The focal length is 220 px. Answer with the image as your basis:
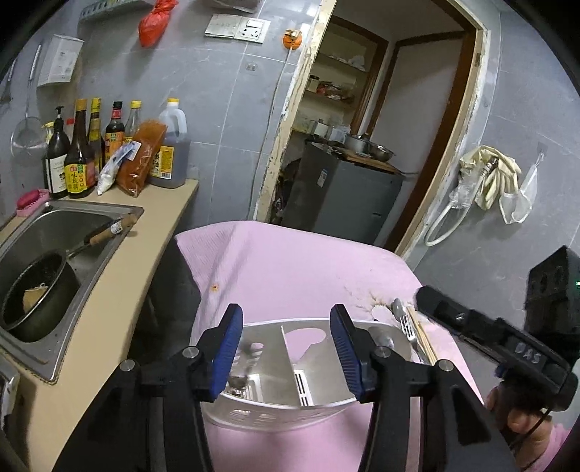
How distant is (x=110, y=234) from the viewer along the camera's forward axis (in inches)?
12.91

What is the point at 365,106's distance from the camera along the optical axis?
1556mm

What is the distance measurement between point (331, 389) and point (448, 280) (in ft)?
3.018

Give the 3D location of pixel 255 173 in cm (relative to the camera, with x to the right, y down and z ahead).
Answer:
(-9.6, -25.0, 66.9)

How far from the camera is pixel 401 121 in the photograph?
1.219 m

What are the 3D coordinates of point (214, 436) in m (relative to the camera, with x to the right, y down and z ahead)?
(-0.076, 0.194, 0.168)

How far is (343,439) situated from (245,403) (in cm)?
18.2

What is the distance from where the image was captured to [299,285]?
390 mm

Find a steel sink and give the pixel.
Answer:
(72,218)

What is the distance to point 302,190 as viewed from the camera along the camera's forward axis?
1435mm

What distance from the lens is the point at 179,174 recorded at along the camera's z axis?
0.547 meters

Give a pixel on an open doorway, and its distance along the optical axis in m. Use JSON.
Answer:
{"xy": [363, 145], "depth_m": 1.258}

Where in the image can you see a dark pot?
(36, 290)

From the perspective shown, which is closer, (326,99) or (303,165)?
(303,165)

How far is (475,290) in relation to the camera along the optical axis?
2.173 feet

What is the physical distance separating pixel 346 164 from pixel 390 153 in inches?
15.86

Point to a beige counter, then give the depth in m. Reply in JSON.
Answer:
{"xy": [120, 290], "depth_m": 0.259}

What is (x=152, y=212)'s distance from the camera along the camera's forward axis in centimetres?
43.6

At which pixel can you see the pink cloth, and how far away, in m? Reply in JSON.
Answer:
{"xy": [290, 268], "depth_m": 0.407}

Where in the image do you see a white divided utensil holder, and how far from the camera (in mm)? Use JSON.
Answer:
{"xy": [253, 417], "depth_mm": 140}

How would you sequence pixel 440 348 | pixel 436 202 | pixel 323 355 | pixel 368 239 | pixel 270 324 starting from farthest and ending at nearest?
pixel 368 239 → pixel 436 202 → pixel 440 348 → pixel 323 355 → pixel 270 324

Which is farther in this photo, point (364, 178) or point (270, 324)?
point (364, 178)

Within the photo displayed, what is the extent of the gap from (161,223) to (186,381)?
432 millimetres
